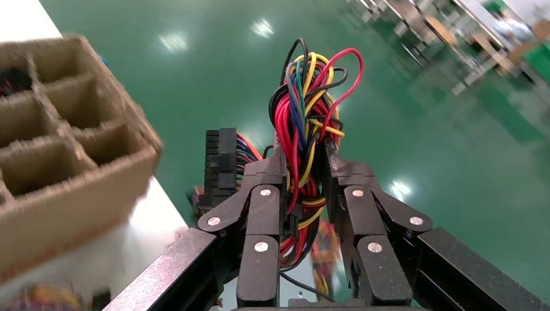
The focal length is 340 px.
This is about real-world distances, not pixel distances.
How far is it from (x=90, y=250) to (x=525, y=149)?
15.309 feet

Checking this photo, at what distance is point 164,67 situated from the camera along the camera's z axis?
205.0 cm

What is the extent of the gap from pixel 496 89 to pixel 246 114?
4215mm

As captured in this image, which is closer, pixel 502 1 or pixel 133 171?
pixel 133 171

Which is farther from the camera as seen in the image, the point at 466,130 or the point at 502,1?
the point at 502,1

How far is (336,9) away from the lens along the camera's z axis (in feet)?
11.843

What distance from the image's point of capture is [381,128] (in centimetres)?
282.1

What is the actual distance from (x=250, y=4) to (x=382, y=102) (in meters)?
1.429

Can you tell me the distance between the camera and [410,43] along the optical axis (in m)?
4.089

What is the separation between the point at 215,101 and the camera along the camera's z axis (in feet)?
6.894

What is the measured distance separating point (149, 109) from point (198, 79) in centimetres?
41.2

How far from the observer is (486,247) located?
2.602m

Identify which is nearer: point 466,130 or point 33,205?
point 33,205

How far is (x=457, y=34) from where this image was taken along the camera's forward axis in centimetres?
431.6

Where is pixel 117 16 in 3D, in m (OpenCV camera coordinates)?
(-0.960, -0.844, 2.070)

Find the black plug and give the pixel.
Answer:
(221, 162)

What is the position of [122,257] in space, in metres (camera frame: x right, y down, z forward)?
(-0.299, 0.201, 0.683)

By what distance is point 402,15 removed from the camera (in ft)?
13.304
